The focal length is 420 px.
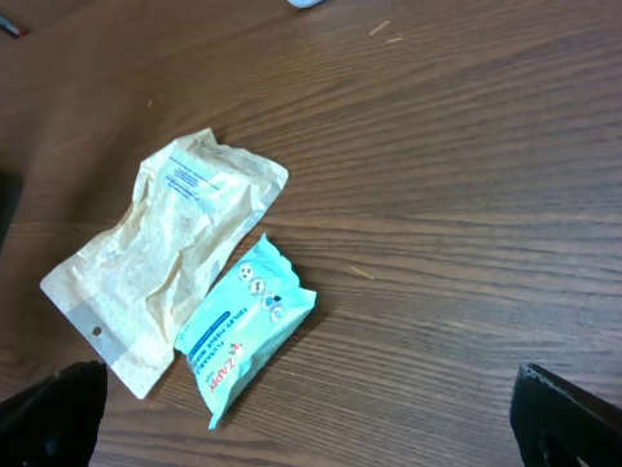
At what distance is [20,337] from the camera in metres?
0.493

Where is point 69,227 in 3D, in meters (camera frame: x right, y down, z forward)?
(-0.297, -0.007, 0.510)

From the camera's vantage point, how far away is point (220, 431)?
31.6cm

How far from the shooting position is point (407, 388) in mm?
258

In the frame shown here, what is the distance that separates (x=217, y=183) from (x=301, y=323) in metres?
0.147

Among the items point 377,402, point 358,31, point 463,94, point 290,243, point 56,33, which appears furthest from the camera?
point 56,33

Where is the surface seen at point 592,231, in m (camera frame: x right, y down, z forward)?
(0.157, -0.001, 0.233)

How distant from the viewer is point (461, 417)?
0.239 m

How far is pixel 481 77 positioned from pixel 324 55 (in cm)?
14.5

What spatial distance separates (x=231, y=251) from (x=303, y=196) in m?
0.079

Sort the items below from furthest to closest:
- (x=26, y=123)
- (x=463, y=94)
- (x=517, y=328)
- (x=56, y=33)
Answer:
(x=56, y=33), (x=26, y=123), (x=463, y=94), (x=517, y=328)

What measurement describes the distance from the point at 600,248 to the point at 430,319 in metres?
0.101

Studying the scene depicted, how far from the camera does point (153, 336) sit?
0.369m

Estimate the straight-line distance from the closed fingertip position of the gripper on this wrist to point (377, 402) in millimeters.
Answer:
190

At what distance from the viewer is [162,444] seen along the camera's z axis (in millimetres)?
340

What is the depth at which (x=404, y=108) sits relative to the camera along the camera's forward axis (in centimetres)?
31.8

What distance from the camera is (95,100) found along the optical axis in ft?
1.877

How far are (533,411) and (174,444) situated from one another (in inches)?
12.64

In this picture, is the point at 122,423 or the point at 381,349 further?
the point at 122,423

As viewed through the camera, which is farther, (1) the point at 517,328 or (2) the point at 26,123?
(2) the point at 26,123

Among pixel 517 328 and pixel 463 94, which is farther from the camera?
pixel 463 94

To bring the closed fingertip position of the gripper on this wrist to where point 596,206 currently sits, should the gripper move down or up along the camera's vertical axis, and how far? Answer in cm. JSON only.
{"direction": "up", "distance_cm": 4.9}

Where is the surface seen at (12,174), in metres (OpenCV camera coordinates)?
(-0.466, -0.092, 0.643)

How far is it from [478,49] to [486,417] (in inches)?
9.64

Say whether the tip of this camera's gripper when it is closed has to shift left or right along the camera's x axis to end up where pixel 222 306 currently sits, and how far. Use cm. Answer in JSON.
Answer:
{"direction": "left", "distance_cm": 6.4}

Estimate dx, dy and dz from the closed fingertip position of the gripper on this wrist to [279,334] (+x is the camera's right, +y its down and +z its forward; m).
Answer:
(-0.020, 0.034, 0.192)

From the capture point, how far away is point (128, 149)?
1.620ft
